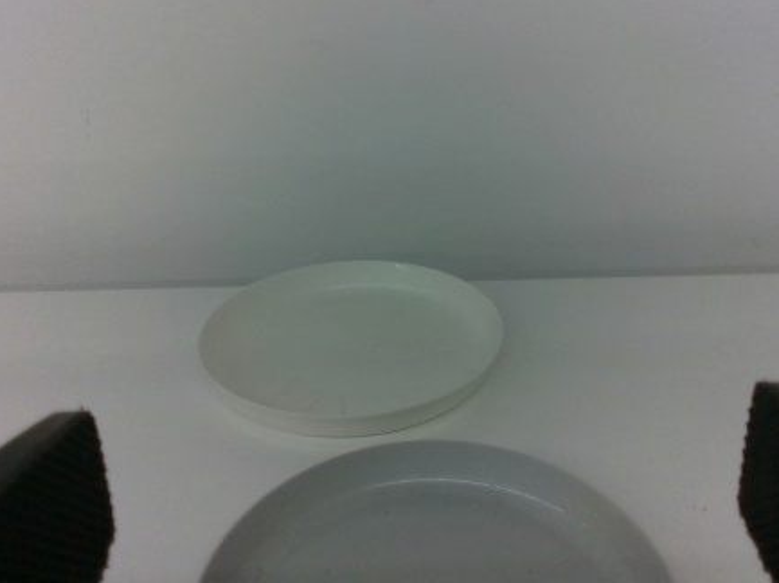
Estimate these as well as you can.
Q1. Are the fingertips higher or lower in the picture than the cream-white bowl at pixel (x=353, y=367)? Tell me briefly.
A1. In the picture, the fingertips appear lower than the cream-white bowl at pixel (x=353, y=367).

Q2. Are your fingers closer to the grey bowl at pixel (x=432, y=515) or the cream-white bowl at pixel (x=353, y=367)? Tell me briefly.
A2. The grey bowl, it's closer.

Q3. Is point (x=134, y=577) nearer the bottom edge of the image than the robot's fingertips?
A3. Yes.

